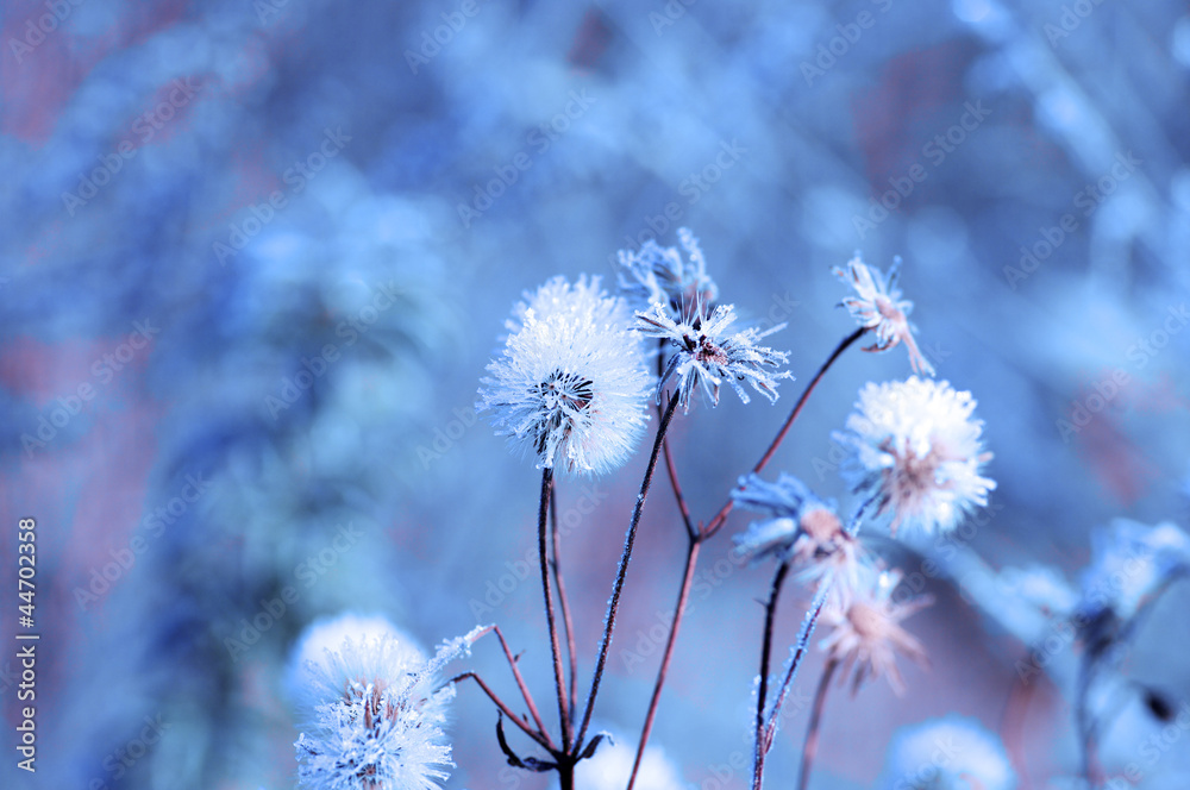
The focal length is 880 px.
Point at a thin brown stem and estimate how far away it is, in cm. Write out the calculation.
Position in the image: (624, 572)
Endpoints: (577, 751), (670, 397)
Span in pixels = √((670 - 577)² + (751 - 397)²) = 366 px
Real span ≈ 4.1 cm
Distance = focal length × real span / span in pixels = 880 × 4.1 / 366 = 9.9 cm
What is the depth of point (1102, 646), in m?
0.143
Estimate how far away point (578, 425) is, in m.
0.101
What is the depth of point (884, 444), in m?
0.102
